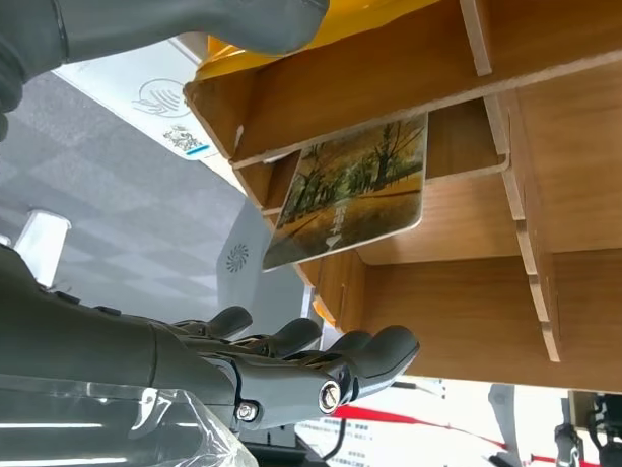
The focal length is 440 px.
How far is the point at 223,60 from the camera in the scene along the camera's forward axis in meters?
0.16

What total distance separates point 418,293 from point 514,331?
0.05m

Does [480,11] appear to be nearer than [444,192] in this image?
Yes

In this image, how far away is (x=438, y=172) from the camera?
147mm

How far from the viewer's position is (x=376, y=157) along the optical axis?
0.485 feet

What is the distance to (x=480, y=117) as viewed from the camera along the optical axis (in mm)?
149

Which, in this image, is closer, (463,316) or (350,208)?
(350,208)

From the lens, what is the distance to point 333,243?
132mm

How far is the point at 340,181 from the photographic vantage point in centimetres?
15.1

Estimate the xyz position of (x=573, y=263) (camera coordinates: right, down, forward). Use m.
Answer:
(0.120, 0.014, 0.206)

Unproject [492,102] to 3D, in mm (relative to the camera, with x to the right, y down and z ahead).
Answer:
(51, -37, 126)

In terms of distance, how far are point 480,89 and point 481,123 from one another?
0.03 meters

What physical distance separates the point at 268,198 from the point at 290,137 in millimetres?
38

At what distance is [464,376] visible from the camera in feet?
0.69

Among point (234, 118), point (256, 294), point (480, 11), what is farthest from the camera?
point (256, 294)

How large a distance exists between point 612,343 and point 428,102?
0.13 meters

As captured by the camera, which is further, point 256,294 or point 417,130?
point 256,294

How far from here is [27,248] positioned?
2.61m

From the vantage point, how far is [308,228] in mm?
143

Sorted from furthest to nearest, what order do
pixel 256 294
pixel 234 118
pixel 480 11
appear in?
pixel 256 294
pixel 234 118
pixel 480 11

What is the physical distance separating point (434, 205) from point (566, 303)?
0.07 metres

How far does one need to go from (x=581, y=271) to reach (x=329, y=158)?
129 millimetres

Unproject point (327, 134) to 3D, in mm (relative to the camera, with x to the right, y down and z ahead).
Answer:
(5, -34, 151)
